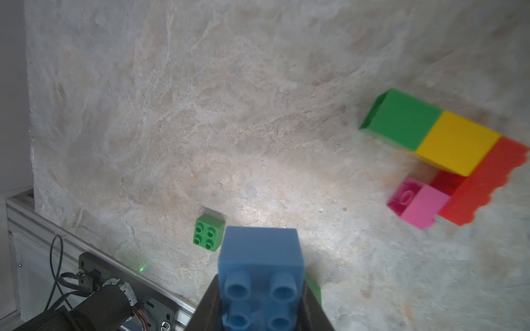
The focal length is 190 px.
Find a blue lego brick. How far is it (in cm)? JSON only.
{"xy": [260, 264], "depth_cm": 6.9}
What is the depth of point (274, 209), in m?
0.222
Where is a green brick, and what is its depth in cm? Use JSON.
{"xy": [400, 120], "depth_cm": 14.5}
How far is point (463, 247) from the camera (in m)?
0.176
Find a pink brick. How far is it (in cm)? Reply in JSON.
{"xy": [416, 201], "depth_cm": 15.3}
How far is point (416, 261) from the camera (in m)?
0.189
